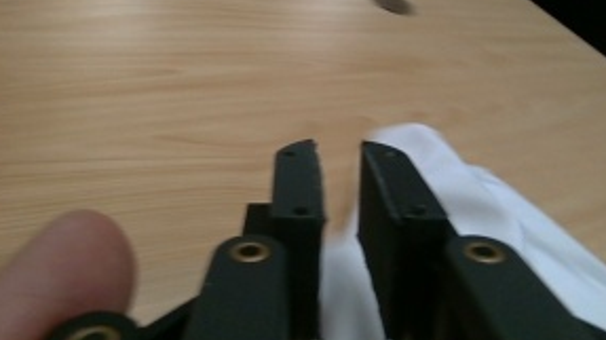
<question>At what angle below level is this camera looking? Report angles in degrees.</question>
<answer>44</answer>
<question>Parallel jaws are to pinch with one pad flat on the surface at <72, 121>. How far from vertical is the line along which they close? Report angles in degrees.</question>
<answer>0</answer>
